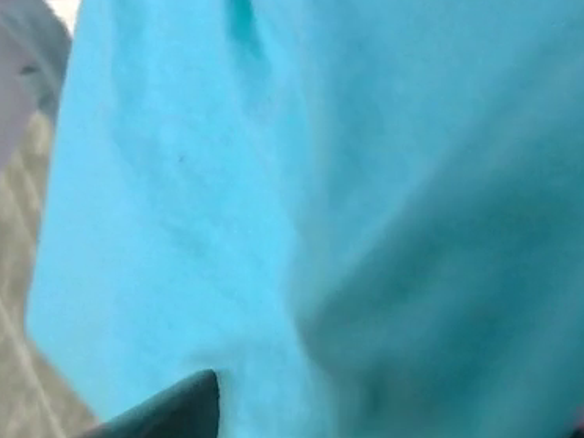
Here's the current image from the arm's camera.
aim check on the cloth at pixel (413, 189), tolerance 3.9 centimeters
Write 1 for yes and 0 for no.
0
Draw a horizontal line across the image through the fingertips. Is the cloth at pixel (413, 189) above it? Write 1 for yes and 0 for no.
1
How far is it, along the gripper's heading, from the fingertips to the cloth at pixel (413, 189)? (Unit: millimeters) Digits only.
14
